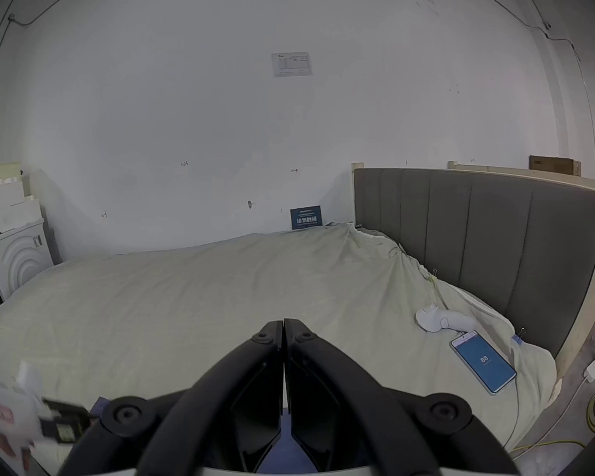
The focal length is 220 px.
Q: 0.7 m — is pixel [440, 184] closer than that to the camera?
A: Yes.
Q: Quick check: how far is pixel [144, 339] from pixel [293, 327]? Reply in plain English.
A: 0.542 m
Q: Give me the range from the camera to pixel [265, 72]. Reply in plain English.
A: Looks like 1.004 m.
